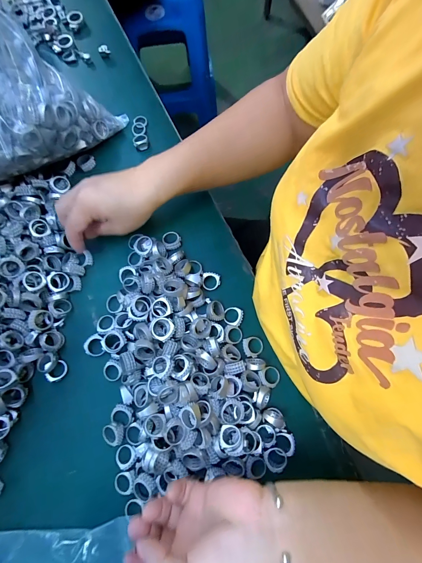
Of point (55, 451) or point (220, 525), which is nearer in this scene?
point (220, 525)

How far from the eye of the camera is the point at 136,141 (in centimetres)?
40.2

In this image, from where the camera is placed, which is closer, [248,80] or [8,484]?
[8,484]

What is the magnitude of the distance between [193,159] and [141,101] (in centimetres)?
20.1

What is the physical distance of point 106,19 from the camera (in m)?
0.465

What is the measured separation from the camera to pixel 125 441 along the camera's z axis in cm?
30.7

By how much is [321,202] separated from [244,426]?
9.24 inches

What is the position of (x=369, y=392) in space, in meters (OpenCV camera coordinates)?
(0.094, 0.066, 0.164)

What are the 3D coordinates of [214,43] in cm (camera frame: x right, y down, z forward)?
(1.8, -117.1, 136.1)

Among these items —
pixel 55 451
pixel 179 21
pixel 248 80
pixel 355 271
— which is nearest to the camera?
pixel 355 271

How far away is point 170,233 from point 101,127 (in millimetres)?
181

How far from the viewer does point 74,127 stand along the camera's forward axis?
1.137 ft

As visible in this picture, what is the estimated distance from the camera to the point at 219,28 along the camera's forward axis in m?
1.337

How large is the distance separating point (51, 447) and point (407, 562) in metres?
0.342

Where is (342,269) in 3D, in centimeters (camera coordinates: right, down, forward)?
(9.2, -0.9, 19.3)

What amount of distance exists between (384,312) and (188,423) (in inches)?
8.20

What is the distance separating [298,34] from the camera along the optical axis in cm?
131.5

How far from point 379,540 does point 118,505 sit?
0.793 ft

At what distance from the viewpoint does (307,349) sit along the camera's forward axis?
0.680 feet

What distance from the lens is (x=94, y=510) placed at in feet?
0.948

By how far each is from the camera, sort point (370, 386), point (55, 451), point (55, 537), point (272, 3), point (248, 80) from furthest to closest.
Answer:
point (248, 80)
point (272, 3)
point (55, 451)
point (55, 537)
point (370, 386)

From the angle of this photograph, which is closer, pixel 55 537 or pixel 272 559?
pixel 272 559

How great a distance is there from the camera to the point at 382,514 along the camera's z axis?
212mm
